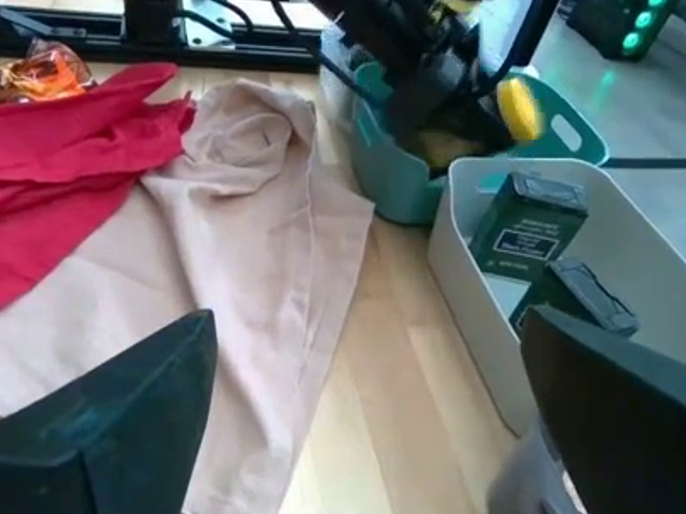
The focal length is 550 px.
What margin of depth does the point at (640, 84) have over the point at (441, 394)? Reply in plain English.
268.9 cm farther.
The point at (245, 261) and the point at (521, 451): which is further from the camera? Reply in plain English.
The farther one is the point at (245, 261).
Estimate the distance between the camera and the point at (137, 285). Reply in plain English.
It's roughly 37.1 cm from the lens.
